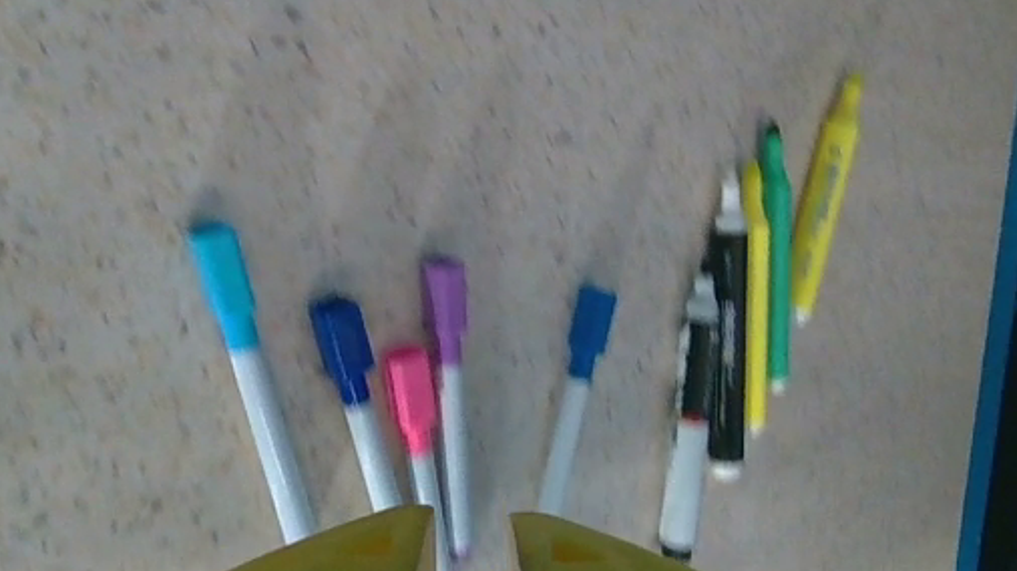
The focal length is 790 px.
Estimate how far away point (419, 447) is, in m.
0.255
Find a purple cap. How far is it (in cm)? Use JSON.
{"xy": [445, 306], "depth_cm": 25.0}
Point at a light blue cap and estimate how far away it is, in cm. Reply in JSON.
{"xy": [224, 278], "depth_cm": 20.7}
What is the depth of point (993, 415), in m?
0.568
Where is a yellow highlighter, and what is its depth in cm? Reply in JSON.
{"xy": [827, 187], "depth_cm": 36.7}
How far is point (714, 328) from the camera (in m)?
0.329
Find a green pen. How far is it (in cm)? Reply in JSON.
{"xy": [774, 268], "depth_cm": 34.8}
